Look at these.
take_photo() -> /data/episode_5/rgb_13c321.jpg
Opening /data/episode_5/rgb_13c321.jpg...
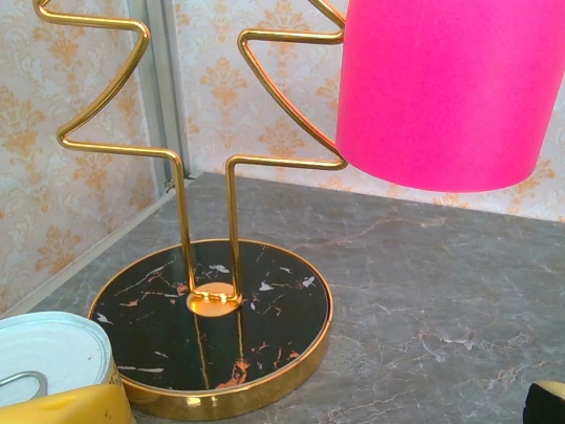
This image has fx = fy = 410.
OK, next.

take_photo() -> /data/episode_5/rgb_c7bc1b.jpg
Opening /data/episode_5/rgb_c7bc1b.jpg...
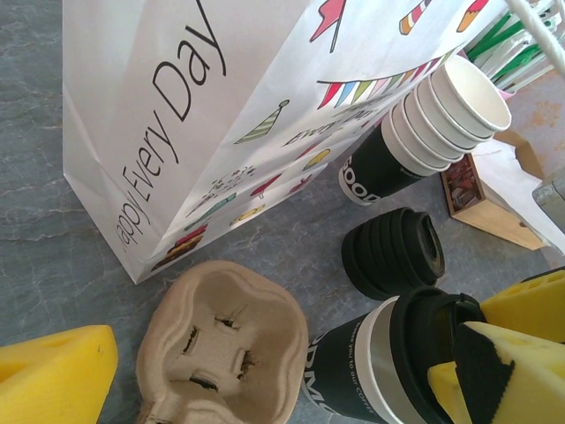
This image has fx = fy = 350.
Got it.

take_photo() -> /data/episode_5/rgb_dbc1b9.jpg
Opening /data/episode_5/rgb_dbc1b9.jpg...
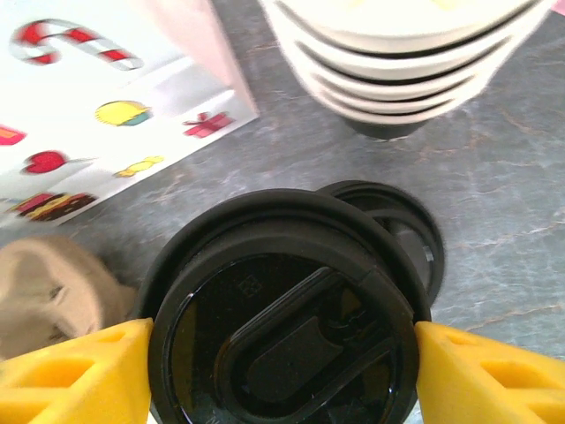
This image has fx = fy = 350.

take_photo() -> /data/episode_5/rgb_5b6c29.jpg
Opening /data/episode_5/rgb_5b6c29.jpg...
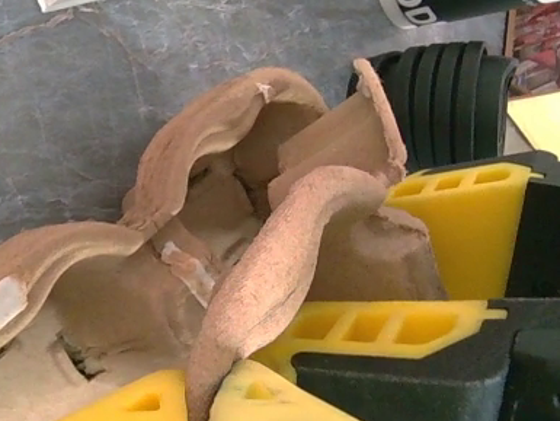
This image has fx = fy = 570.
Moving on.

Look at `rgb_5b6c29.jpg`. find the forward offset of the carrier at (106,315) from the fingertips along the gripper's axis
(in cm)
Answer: 7.5
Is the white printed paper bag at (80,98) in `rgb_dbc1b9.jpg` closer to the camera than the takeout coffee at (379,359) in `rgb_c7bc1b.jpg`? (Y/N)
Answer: Y
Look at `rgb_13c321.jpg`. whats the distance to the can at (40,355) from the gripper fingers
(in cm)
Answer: 14.0
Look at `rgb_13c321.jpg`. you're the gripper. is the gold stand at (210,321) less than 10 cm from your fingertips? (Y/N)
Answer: N
